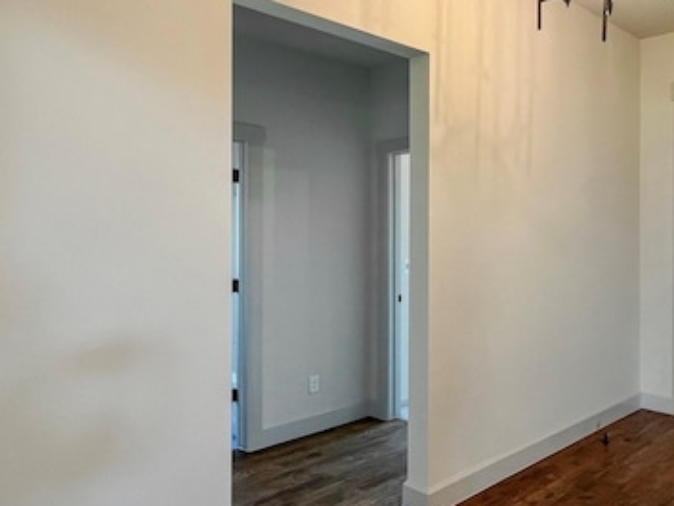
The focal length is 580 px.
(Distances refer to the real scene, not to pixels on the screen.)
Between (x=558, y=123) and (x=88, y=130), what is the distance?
2.73 m

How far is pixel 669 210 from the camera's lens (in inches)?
160

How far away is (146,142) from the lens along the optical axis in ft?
6.28

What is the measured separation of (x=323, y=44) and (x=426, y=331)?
7.19ft

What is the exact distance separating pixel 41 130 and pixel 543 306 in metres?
2.77

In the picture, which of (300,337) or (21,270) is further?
(300,337)

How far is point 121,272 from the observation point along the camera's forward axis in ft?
6.18

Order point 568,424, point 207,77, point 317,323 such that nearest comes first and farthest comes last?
point 207,77 → point 568,424 → point 317,323

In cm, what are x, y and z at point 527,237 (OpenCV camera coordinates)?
(114, -9, 329)

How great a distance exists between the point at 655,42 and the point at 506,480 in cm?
337

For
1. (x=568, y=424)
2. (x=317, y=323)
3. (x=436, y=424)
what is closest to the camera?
(x=436, y=424)

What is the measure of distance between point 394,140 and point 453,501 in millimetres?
2531

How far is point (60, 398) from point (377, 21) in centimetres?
184

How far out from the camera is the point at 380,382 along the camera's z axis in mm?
4501

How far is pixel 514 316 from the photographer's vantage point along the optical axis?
10.6 ft

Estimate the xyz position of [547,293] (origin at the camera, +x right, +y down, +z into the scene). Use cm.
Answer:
(131, 25, 344)

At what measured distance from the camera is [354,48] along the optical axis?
396 cm

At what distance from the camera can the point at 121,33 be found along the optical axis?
6.05ft

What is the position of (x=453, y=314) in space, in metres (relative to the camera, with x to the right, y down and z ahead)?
(0.60, 0.31, 2.87)

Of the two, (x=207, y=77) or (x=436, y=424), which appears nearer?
(x=207, y=77)

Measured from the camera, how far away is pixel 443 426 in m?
2.86

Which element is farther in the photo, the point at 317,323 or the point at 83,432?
the point at 317,323

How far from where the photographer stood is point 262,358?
3.97m
